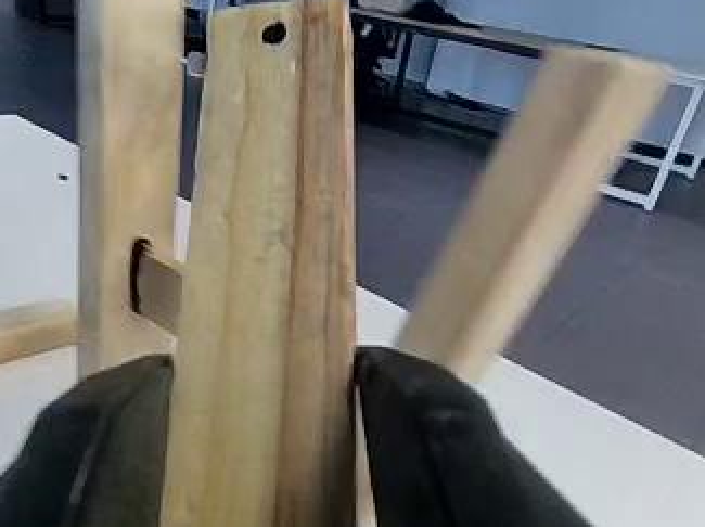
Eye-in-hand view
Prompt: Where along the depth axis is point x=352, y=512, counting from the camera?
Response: 93 mm

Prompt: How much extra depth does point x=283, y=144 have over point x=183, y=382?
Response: 21 mm

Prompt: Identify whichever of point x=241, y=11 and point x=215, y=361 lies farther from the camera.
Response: point x=241, y=11

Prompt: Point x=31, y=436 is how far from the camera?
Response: 69 mm

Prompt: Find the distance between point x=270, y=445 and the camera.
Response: 94 mm

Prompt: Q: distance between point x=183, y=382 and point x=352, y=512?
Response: 33 mm

